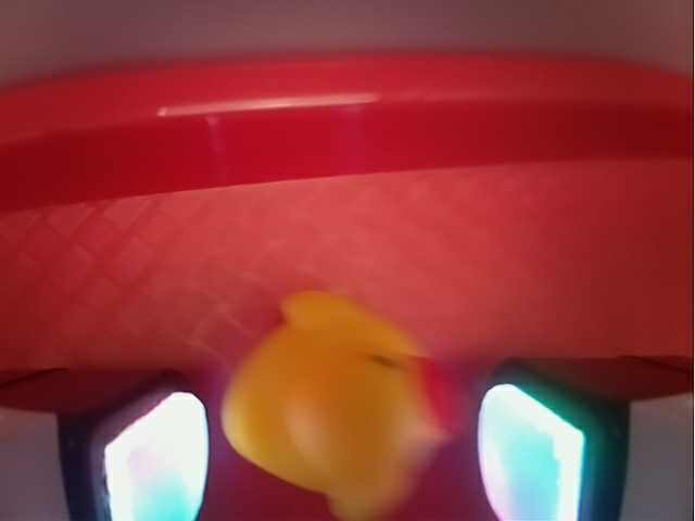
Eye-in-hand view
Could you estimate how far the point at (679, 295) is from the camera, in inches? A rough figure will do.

about 4 in

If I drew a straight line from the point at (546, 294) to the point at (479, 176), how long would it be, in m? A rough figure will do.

about 0.04 m

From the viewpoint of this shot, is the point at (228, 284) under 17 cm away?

yep

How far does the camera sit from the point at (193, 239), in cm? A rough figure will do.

about 8 cm

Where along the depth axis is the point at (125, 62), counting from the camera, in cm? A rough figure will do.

about 9 cm

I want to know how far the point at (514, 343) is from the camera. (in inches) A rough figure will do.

about 4 in

